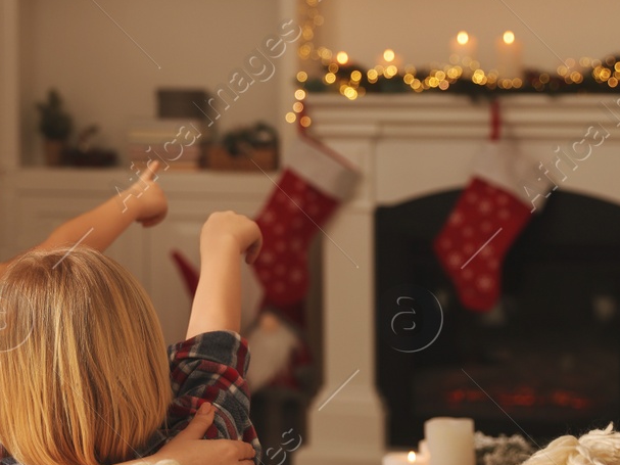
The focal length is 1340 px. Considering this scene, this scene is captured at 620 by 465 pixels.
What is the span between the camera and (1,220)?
418 cm

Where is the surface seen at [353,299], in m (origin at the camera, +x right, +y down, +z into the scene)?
(0.12, 0.19, 3.94)

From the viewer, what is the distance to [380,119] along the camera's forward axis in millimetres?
3834

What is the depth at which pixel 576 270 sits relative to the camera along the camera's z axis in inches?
153

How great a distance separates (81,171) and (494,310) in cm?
132

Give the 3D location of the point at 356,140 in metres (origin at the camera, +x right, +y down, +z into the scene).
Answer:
(0.13, -0.27, 3.86)

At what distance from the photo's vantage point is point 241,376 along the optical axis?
1378 mm

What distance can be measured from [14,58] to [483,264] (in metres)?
1.64

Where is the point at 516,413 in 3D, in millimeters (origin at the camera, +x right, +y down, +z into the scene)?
(577, 505, 3891)

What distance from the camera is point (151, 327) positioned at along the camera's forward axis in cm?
120

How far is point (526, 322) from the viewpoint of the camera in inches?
155

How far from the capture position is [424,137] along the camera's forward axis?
12.6 feet

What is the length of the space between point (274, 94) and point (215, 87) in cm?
23

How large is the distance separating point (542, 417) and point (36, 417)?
9.35 feet

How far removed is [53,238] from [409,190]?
2.12m

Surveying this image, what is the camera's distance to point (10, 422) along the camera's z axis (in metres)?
1.20

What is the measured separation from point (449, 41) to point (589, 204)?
746 millimetres

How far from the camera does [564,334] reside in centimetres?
393
